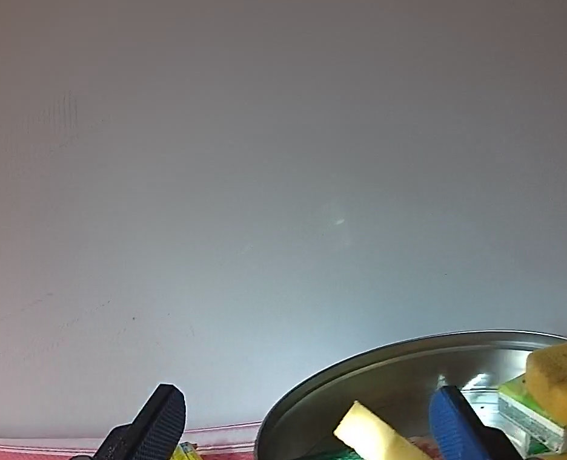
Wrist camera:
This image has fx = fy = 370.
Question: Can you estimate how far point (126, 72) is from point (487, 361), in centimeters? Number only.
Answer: 44.0

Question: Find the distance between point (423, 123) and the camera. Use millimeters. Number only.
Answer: 328

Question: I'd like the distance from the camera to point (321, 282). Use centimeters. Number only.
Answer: 34.7

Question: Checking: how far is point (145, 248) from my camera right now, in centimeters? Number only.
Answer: 35.1

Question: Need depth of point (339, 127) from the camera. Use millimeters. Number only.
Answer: 335

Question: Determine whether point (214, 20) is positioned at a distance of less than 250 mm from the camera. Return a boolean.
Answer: false

